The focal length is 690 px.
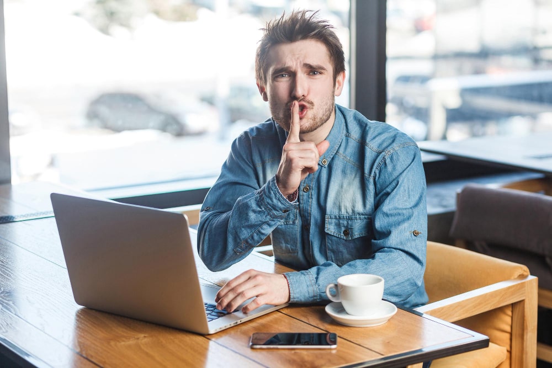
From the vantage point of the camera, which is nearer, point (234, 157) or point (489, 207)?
point (234, 157)

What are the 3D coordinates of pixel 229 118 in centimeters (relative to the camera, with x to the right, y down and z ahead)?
(-21, -29, 307)

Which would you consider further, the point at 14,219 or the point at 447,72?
the point at 447,72

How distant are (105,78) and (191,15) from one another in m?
0.45

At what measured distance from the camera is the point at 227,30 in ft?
9.89

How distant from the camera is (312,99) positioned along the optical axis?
174 cm

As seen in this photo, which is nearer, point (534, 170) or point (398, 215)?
point (398, 215)

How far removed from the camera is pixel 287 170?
1.50 metres

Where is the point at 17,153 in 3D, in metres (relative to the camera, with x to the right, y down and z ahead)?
(-1.03, -0.12, 2.76)

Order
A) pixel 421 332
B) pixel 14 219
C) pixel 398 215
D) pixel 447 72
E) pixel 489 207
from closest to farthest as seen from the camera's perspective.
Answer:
pixel 421 332 < pixel 398 215 < pixel 14 219 < pixel 489 207 < pixel 447 72

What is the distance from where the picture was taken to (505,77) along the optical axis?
3715 millimetres

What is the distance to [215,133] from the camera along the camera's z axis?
3.06 meters

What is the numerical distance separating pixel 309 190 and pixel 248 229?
9.9 inches

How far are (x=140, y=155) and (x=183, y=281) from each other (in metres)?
1.80

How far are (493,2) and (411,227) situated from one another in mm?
2376

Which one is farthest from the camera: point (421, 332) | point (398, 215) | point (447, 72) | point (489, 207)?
point (447, 72)

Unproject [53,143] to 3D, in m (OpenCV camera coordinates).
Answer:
(-0.90, -0.16, 2.78)

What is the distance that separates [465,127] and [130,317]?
2730 mm

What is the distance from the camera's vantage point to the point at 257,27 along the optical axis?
3092mm

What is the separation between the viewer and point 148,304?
4.35 feet

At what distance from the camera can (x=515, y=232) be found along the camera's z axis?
248cm

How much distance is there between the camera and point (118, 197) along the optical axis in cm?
288

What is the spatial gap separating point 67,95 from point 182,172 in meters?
0.62
